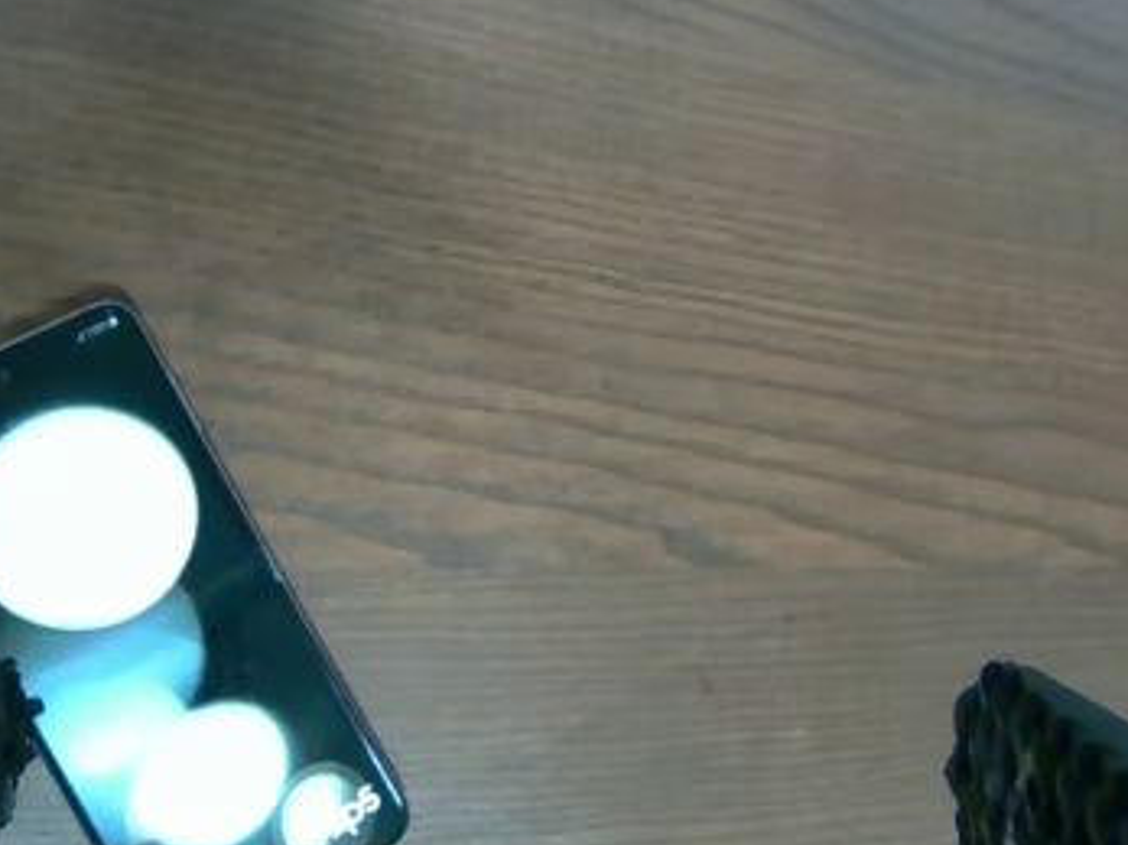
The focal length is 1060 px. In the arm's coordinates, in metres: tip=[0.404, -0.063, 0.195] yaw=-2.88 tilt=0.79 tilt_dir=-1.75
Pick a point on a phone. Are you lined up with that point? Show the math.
Phone: pixel (147, 615)
Spot straight below the gripper: (183, 651)
Error right in the picture ≈ -0.010 m
Error up in the picture ≈ 0.009 m
Picture right, in the arm's axes = (cos(yaw), sin(yaw)) = (cos(-2.88), sin(-2.88)) = (-0.966, -0.259)
Picture up, in the arm's axes = (-sin(yaw), cos(yaw)) = (0.259, -0.966)
Move = error right * picture right + error up * picture up = -0.010 * (-0.966, -0.259) + 0.009 * (0.259, -0.966) = (0.012, -0.006) m
New position = tip + move = (0.404, -0.063) + (0.012, -0.006) = (0.416, -0.069) m
Length of the move = sqrt(0.012^2 + (-0.006)^2) = 0.013 m
Lined up (within 0.02 m)? 0.013 < 0.02, so yes
